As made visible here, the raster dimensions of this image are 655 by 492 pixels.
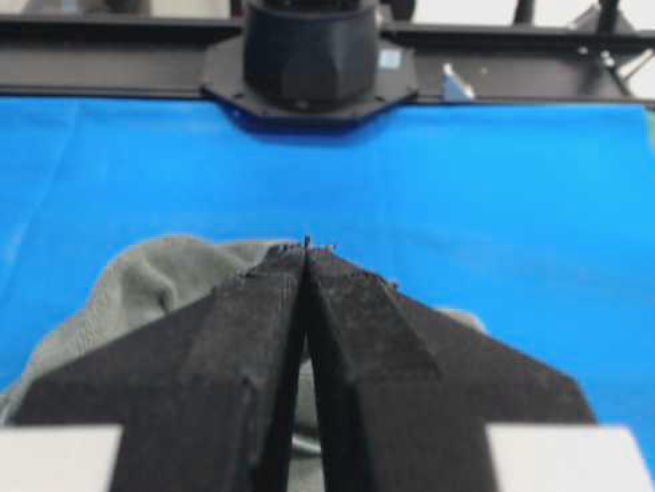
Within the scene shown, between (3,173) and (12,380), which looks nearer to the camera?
(12,380)

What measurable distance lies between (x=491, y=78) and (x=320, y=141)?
25.5 cm

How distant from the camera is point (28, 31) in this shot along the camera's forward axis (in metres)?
0.975

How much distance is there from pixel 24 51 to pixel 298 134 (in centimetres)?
37.1

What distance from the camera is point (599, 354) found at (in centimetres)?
52.9

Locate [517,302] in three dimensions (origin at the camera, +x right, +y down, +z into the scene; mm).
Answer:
(126, 38, 571)

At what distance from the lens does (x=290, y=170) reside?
0.718m

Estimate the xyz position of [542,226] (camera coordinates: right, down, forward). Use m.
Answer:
(0.163, -0.015, 0.657)

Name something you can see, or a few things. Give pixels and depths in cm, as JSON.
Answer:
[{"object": "towel", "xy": [146, 285], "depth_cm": 52.0}]

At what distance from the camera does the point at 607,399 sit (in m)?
0.496

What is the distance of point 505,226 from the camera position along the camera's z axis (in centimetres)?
65.5

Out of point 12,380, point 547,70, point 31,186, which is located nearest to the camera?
point 12,380

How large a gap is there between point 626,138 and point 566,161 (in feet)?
0.278

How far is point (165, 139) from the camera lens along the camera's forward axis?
29.79 inches

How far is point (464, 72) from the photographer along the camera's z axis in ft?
3.065

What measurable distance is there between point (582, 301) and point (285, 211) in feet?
0.743

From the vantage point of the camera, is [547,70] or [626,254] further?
[547,70]

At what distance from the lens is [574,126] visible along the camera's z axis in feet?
2.697
